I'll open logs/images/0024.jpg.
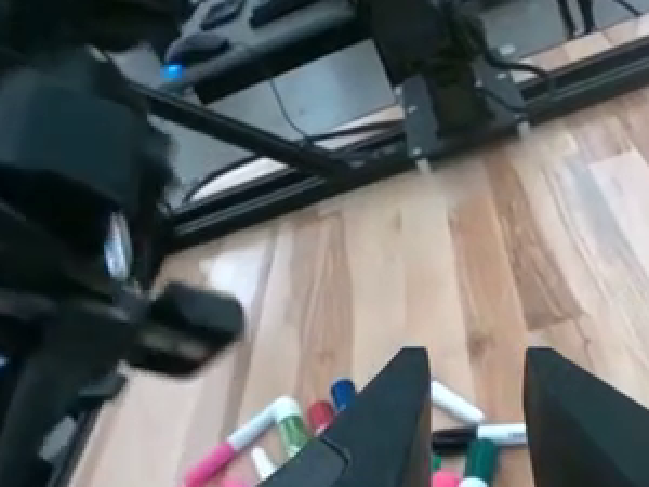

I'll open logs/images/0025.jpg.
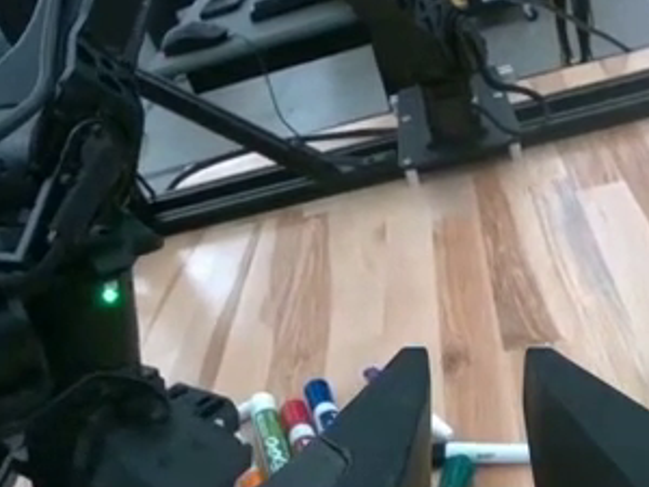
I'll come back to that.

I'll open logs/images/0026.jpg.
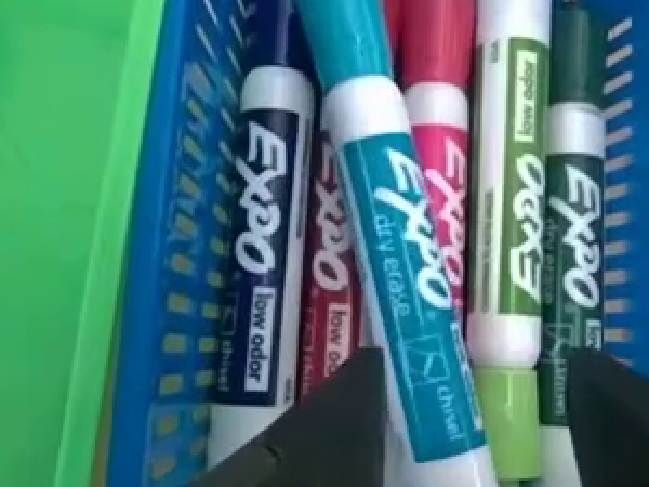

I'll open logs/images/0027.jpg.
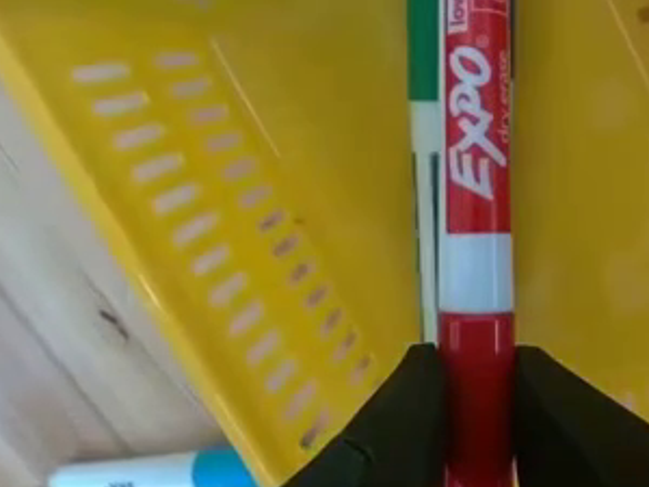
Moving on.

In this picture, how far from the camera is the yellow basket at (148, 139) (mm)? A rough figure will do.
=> The camera is 146 mm from the yellow basket at (148, 139).
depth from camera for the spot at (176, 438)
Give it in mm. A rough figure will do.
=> 212 mm from the camera.
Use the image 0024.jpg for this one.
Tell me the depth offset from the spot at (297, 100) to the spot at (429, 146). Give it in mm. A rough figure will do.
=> -382 mm.
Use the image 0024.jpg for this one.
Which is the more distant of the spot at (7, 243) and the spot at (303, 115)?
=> the spot at (303, 115)
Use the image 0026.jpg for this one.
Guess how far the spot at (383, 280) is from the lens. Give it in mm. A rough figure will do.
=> 139 mm.
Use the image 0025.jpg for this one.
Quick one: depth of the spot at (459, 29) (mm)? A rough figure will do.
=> Somewhere near 661 mm.
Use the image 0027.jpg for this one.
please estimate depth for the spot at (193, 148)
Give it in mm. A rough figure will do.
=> Roughly 156 mm from the viewpoint.
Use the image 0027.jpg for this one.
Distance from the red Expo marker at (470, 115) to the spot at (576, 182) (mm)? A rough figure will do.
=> Roughly 75 mm in a straight line.
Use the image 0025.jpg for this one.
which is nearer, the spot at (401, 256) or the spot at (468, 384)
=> Pretty sure it's the spot at (468, 384).
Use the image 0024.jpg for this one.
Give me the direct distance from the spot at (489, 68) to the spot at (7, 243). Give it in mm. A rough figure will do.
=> About 585 mm apart.
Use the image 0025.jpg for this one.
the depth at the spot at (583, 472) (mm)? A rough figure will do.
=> Looks like 76 mm.
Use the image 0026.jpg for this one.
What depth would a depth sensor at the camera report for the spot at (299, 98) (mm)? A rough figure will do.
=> Somewhere near 158 mm.
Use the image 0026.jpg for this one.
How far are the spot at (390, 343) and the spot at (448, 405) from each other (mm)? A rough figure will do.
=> Looks like 17 mm.
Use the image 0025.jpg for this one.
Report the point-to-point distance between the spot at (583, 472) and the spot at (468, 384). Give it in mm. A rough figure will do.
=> 392 mm
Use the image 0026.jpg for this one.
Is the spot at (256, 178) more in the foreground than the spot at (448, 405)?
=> no
